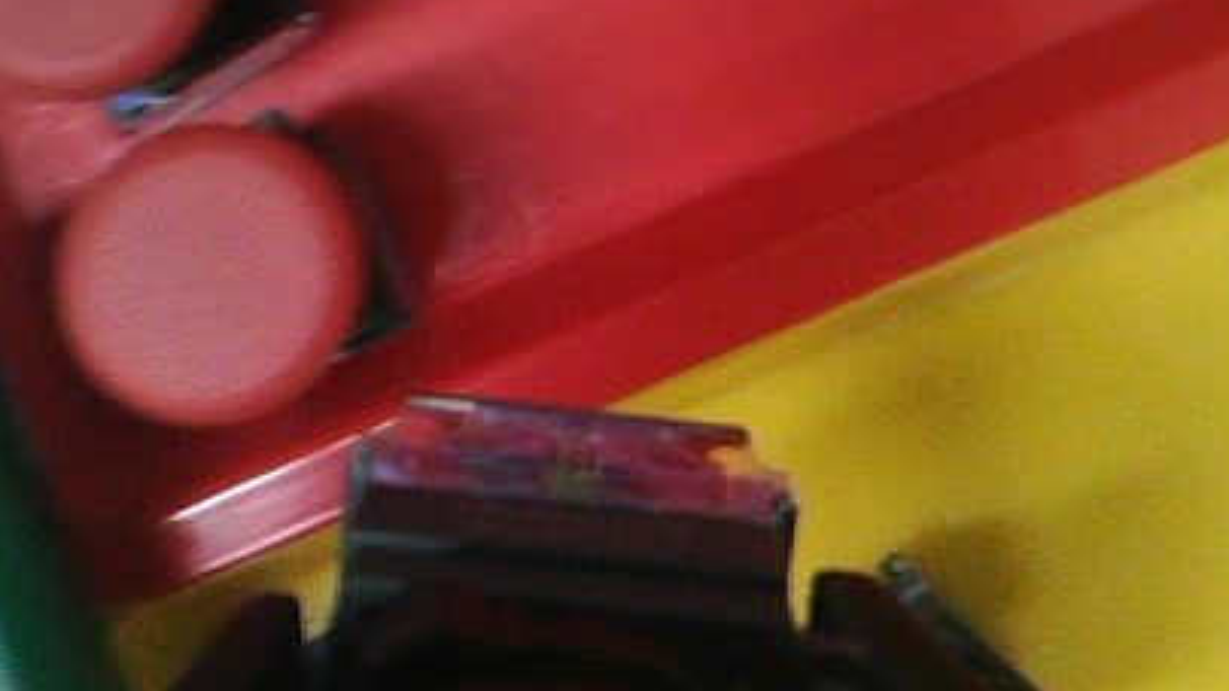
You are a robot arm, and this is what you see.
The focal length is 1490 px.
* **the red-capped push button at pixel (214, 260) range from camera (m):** 0.190
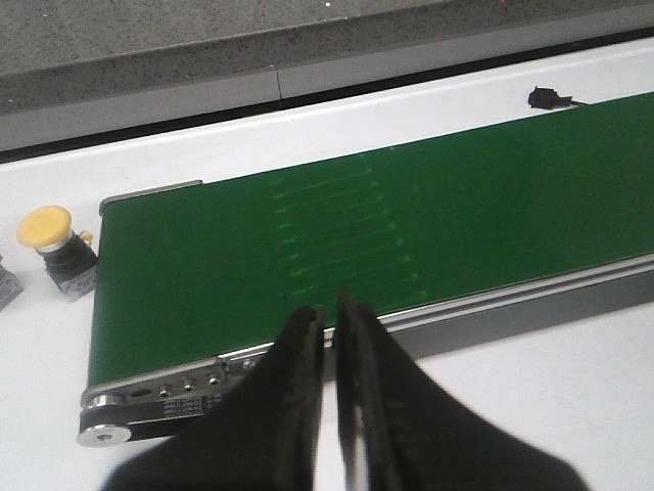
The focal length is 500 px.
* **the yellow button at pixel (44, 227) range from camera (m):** 0.366
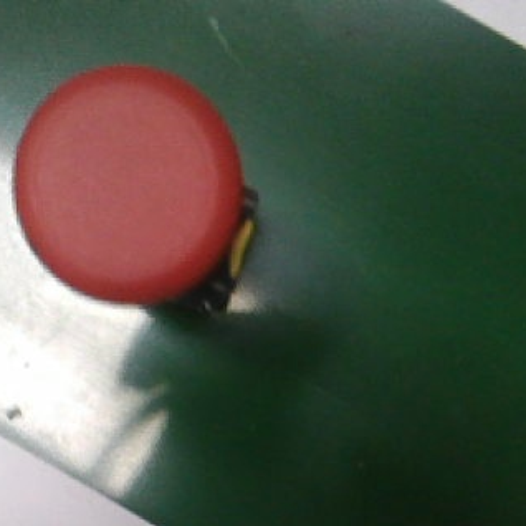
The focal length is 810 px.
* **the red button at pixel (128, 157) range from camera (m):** 0.098
